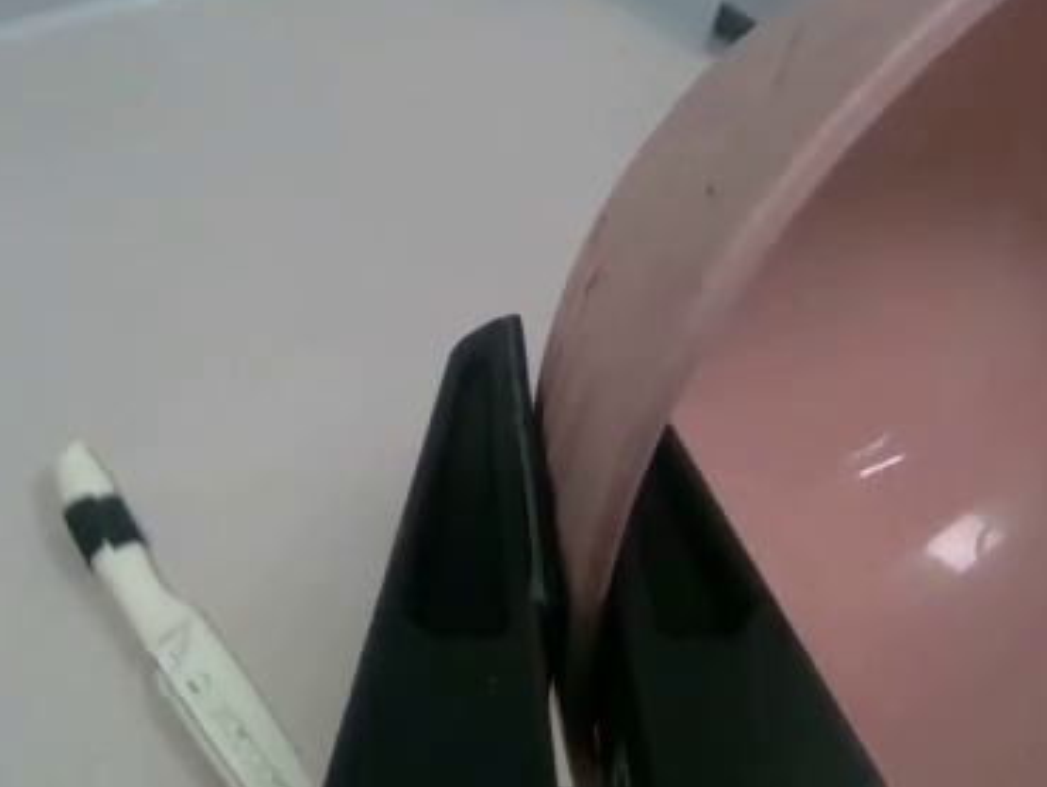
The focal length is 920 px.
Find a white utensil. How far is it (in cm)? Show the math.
Pixel: (182, 675)
Edges: (157, 683), (220, 640)
Apparent size = √((220 − 157)² + (683 − 640)²) = 76 px
Actual size ≈ 2.6 cm
Distance = focal length × actual size / apparent size = 920 × 2.6 / 76 = 31.5 cm
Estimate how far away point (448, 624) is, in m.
0.077
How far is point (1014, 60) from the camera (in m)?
0.115
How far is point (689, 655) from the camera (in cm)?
7.3
